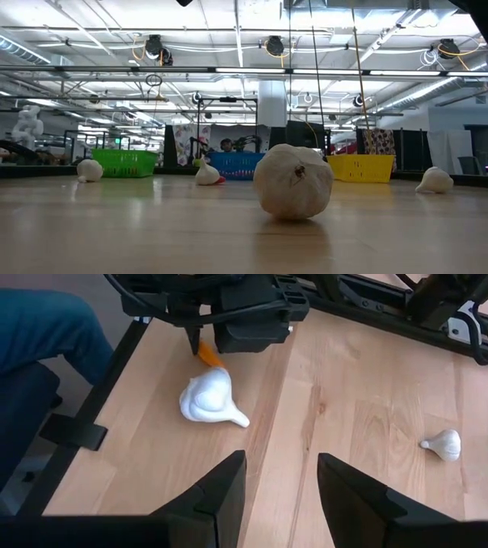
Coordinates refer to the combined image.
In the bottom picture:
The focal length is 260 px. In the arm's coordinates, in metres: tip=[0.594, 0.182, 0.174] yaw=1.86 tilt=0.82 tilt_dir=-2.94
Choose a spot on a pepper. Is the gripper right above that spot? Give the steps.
Pepper: pixel (209, 353)
Where the gripper would land: (254, 510)
Gap right in the image ≈ -0.059 m
Gap up in the image ≈ 0.178 m
Image right, in the arm's axes = (cos(yaw), sin(yaw)) = (cos(1.86), sin(1.86)) = (-0.285, 0.958)
Image up, in the arm's axes = (-sin(yaw), cos(yaw)) = (-0.958, -0.285)
Move = gap right × image right + gap up × image up = -0.059 × (-0.285, 0.958) + 0.178 × (-0.958, -0.285) = (-0.154, -0.107) m
Goal = tip + move = (0.594, 0.182) + (-0.154, -0.107) = (0.440, 0.075) m
Distance to move = √((-0.154)² + (-0.107)²) = 0.188 m
Lined up (within 0.02 m)? 0.188 ≥ 0.02, so no
